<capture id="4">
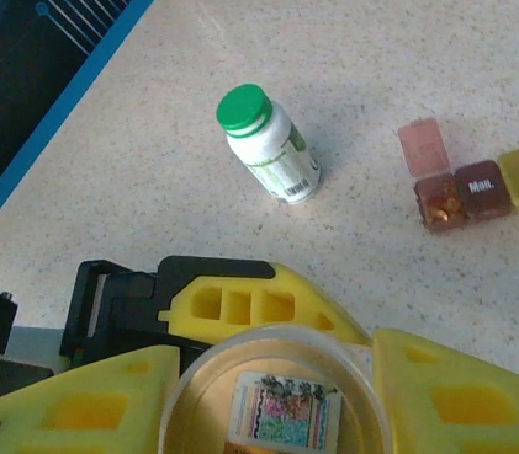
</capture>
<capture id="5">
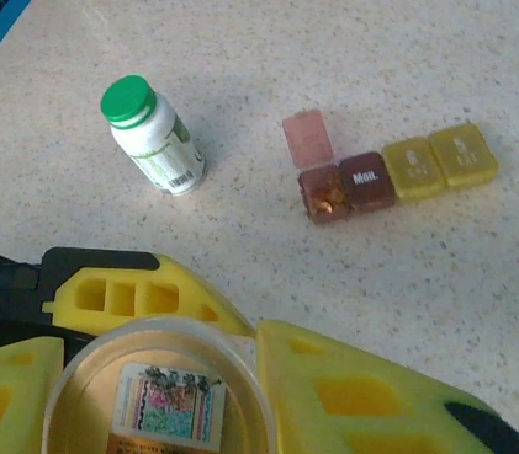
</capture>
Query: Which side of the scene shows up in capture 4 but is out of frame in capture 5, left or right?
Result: Left
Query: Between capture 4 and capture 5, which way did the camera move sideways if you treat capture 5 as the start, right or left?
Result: Left
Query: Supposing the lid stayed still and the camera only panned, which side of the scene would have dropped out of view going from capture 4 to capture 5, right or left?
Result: Left
